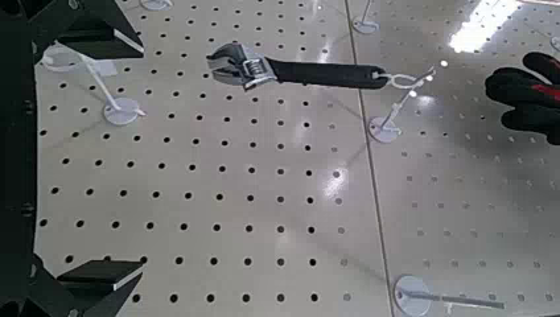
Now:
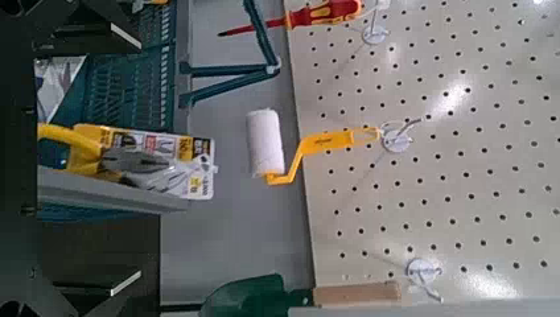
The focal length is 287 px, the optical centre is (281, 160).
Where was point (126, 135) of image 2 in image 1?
out of view
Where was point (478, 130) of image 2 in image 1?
[228, 121]
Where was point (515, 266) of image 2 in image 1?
[211, 299]
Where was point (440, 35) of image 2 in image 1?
[224, 21]
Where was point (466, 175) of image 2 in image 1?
[194, 168]
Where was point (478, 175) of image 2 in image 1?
[207, 170]
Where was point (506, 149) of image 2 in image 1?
[249, 147]
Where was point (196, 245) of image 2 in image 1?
out of view
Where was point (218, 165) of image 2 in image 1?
out of view
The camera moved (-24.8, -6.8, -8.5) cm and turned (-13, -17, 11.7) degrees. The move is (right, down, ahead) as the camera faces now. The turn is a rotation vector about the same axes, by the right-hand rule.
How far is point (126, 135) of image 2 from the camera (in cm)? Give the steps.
In image 1: out of view, so can't triangulate
Depth ≈ 29.0 cm
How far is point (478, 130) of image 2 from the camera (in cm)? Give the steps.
In image 1: (228, 121)
Lens distortion: small
Corrected for the turn = (228, 121) rotated by (13, 17, -11.7) degrees = (299, 56)
Parallax in x = 299 − 478 = -179 px
Pixels from centre = 299 − 281 = 18 px
Depth = (focal length × move right − pixels from centre × move ahead) / parallax = (287 × (-24.8) − 18 × (-8.5)) / (-179) = (-7117.6 − (-153)) / (-179) = -6964.6 / (-179) = 38.9 cm
